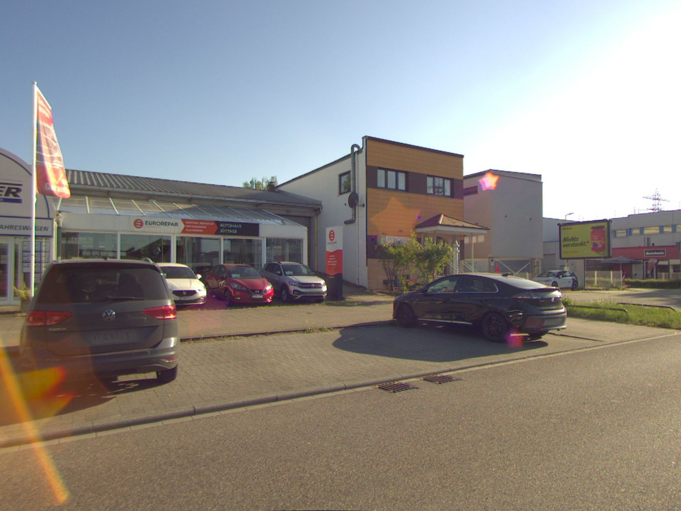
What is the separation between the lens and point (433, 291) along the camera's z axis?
10.8 meters

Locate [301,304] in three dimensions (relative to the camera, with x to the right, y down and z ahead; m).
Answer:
(-1.49, 1.80, 15.94)

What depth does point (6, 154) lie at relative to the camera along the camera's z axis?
1282cm

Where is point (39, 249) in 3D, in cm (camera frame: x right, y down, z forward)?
(-984, -19, 1326)

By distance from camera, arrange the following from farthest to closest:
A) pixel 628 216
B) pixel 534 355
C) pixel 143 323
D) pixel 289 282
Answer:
pixel 628 216
pixel 289 282
pixel 534 355
pixel 143 323

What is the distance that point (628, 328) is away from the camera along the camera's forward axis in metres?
11.4

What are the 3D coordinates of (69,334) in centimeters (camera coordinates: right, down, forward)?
(-301, 85, 451)

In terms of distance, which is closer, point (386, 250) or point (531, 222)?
point (386, 250)

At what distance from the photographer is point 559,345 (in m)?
8.94

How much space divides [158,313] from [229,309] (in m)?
9.07

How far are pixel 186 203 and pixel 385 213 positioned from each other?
11.9 meters

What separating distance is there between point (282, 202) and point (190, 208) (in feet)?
22.3

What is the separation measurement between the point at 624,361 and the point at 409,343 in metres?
3.69

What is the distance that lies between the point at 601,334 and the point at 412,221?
16758mm

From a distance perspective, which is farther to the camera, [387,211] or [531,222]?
[531,222]

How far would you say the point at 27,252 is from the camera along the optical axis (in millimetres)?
13107

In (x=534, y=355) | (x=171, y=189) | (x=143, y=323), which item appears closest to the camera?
(x=143, y=323)

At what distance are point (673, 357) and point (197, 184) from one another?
2856cm

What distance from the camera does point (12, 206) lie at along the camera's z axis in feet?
42.3

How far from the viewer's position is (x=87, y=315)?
14.9 ft

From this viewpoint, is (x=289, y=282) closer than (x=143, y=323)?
No

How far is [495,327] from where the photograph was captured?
9215 mm

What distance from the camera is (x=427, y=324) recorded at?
1184 cm
